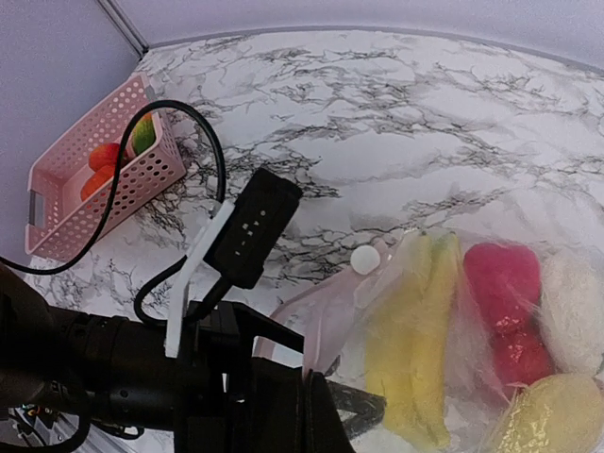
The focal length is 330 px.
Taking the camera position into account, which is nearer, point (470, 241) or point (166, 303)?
point (470, 241)

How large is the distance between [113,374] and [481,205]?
14.16 inches

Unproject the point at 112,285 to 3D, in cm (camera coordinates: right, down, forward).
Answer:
(-25.9, 8.7, 40.8)

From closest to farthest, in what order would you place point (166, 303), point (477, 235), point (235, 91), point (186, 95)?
point (477, 235)
point (166, 303)
point (235, 91)
point (186, 95)

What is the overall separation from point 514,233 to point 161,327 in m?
0.339

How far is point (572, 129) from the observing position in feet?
1.033

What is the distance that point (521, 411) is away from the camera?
0.141 m

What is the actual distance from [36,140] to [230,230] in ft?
2.208

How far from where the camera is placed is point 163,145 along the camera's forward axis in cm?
38.7

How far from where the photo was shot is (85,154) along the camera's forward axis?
0.519 meters

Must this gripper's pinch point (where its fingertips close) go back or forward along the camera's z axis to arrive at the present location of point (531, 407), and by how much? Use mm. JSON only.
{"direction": "forward", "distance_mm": 43}

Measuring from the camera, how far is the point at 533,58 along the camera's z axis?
0.373 m

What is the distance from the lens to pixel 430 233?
1.056ft

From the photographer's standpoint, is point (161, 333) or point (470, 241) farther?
point (470, 241)

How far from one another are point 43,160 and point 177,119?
0.915ft

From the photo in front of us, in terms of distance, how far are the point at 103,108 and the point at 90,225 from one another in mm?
216

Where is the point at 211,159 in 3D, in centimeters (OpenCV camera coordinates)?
(-11.8, -9.2, 44.5)

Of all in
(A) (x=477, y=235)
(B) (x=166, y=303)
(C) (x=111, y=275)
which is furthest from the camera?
(C) (x=111, y=275)

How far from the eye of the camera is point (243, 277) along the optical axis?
0.454 ft

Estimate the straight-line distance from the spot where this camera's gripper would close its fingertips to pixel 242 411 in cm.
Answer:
3.5

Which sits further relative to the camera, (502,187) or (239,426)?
(502,187)

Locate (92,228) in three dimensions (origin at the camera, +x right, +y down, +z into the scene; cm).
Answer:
(-30.0, 0.7, 42.0)

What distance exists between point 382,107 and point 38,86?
0.676 meters

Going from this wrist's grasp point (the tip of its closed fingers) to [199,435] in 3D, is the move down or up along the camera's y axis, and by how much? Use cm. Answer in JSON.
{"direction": "down", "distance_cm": 2.8}

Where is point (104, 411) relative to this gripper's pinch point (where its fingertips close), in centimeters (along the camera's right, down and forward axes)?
(-9.0, 3.5, 2.1)

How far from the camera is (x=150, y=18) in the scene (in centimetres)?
61.1

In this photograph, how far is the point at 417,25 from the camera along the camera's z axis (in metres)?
0.455
